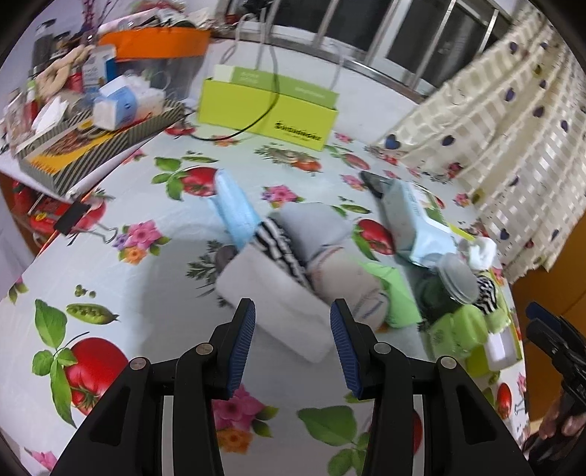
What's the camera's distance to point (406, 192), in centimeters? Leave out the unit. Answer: 30.1
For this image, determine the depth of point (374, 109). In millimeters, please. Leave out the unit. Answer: 528
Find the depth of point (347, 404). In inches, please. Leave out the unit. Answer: 5.6
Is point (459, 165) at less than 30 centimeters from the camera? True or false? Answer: False
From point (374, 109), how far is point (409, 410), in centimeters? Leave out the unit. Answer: 65.7
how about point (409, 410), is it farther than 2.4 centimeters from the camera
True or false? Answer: True
